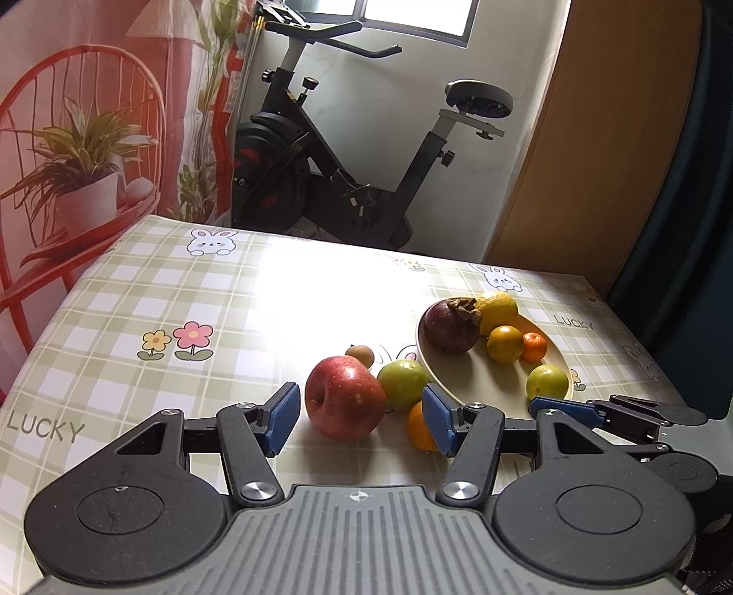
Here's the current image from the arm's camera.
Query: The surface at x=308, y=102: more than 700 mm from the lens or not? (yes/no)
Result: Yes.
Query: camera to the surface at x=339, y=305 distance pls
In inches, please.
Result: Roughly 15.8 in from the viewpoint.
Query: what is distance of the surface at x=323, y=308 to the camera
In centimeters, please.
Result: About 39.1 cm from the camera.
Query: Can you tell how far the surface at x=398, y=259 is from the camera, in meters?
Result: Estimated at 0.524 m.
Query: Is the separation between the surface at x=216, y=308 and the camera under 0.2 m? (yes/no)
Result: No.
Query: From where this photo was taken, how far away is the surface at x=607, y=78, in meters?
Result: 0.424 m.
